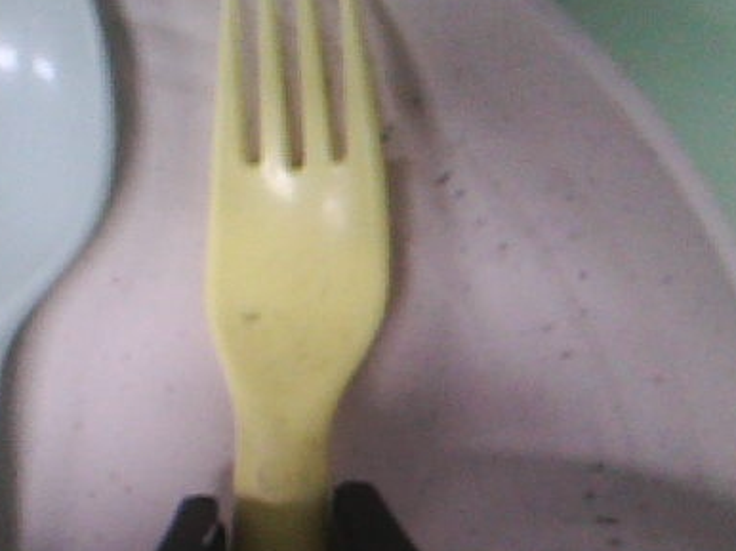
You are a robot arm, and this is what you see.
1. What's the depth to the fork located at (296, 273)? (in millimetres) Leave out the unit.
116
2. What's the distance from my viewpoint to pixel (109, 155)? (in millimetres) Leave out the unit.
126
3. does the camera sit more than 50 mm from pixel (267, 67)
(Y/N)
Y
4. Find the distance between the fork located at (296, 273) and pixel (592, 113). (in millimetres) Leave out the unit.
41
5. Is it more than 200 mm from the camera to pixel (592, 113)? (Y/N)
N
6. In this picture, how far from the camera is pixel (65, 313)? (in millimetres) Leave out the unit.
131
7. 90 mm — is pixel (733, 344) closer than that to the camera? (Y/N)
N
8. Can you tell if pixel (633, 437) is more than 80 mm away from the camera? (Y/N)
Y
